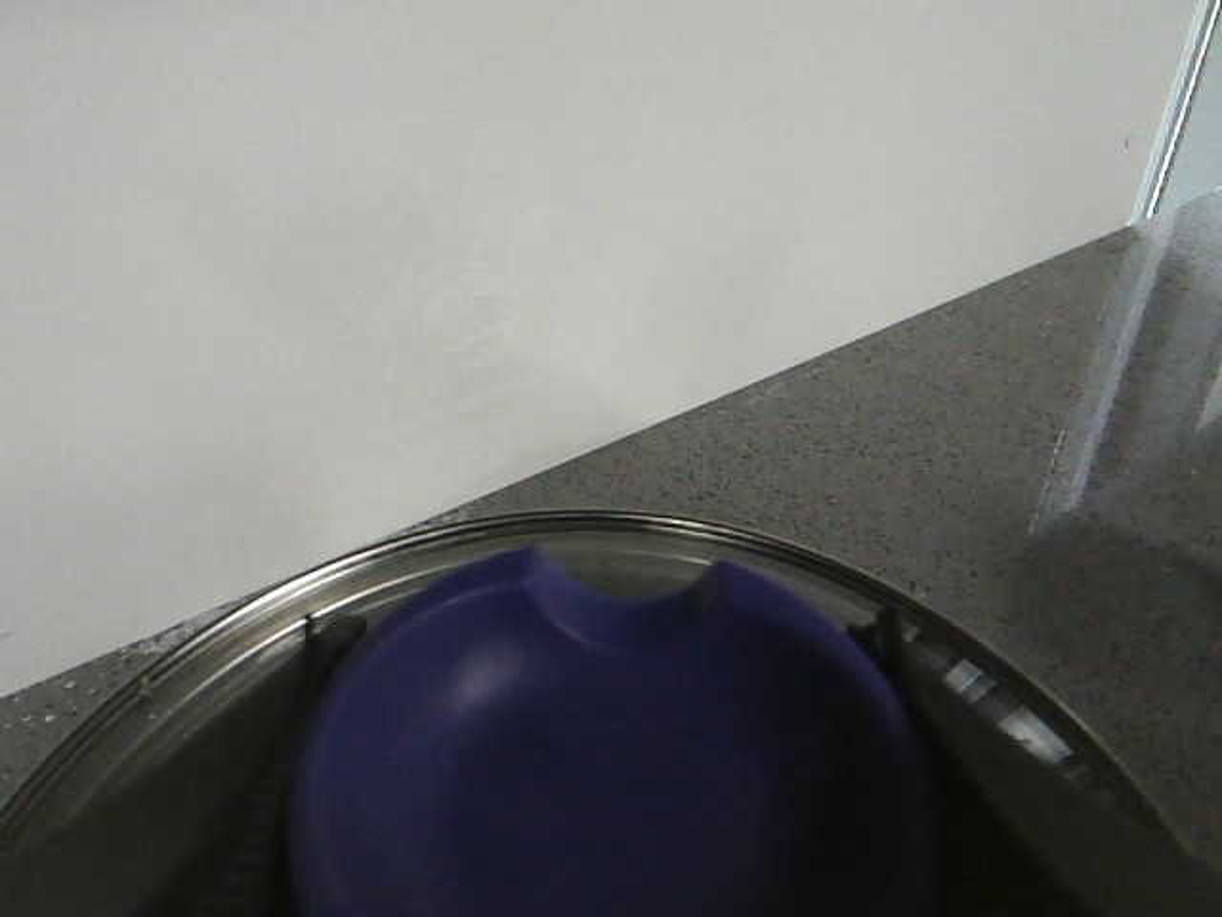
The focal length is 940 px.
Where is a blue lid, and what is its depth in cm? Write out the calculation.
Pixel: (537, 746)
Endpoints: (314, 732), (909, 732)
Apparent span = 909 − 314 = 595 px
True span ≈ 5.1 cm
Depth = focal length × true span ÷ apparent span = 940 × 5.1 ÷ 595 = 8.1 cm
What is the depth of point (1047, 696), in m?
0.166
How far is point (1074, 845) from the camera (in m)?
0.065
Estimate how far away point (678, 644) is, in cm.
9.0
